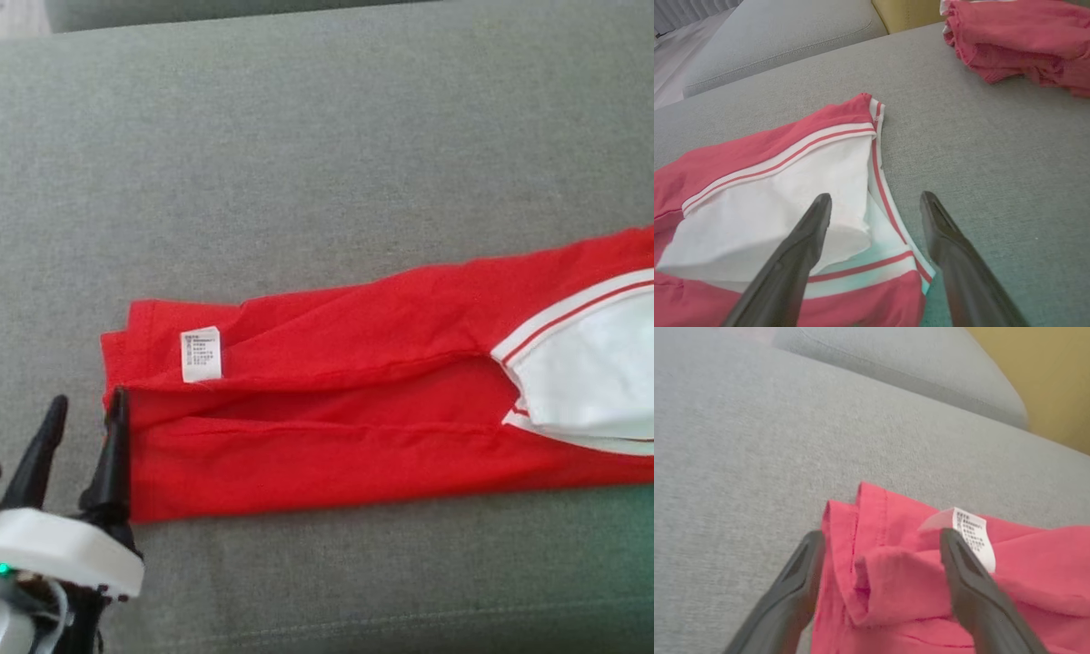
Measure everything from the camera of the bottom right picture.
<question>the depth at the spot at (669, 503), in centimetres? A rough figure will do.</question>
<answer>Depth: 16 cm.</answer>
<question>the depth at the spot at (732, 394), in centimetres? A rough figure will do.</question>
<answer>Depth: 25 cm.</answer>
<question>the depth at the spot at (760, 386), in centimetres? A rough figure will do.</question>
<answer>Depth: 27 cm.</answer>
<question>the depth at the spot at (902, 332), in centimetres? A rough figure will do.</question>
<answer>Depth: 62 cm.</answer>
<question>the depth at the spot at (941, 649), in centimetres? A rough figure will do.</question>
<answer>Depth: 13 cm.</answer>
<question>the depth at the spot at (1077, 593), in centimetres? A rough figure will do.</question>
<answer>Depth: 19 cm.</answer>
